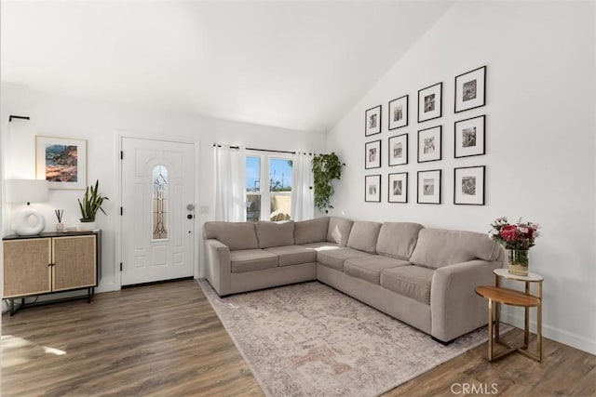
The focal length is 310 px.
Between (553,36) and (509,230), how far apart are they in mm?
1832

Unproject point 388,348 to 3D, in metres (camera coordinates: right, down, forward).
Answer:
(0.77, 1.28, 2.60)

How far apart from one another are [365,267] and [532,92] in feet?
7.80

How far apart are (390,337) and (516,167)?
2.06 meters

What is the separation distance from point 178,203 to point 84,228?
1.17 m

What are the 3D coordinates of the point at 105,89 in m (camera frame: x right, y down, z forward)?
(-2.37, -1.34, 3.77)

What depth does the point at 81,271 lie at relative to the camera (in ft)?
11.6

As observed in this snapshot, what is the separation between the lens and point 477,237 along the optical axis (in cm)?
307

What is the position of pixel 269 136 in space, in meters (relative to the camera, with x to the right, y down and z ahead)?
(-0.48, -1.06, 5.20)

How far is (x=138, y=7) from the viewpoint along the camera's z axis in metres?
2.84

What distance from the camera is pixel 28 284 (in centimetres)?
328

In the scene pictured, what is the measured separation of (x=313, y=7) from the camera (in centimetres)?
319

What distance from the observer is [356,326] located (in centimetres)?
298

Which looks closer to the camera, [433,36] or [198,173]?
[433,36]

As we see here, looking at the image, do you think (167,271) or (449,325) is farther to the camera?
(167,271)

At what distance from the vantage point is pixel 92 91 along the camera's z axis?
12.4 ft

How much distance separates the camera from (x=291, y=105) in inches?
186

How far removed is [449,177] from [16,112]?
509 cm

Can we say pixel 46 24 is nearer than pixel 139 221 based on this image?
Yes

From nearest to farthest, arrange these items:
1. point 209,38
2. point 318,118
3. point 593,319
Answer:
1. point 593,319
2. point 209,38
3. point 318,118

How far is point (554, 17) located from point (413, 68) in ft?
4.93

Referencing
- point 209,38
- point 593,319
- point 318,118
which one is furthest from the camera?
point 318,118

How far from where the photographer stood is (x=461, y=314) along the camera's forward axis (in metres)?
2.71
